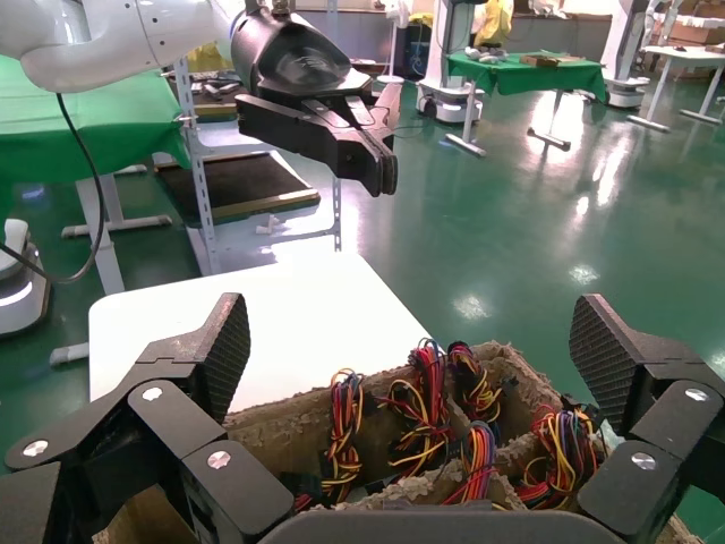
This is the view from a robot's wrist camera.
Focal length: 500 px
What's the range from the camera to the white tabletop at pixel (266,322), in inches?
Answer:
It's 36.0 in away.
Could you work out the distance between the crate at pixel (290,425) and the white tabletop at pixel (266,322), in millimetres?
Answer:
They're about 492 mm apart.
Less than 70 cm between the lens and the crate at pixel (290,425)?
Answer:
Yep
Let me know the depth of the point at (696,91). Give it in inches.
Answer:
The camera is 181.6 in from the point at (696,91).
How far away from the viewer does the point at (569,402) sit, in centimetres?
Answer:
Looks like 42.3 cm.
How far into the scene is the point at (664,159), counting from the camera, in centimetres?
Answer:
It's 316.5 cm away.
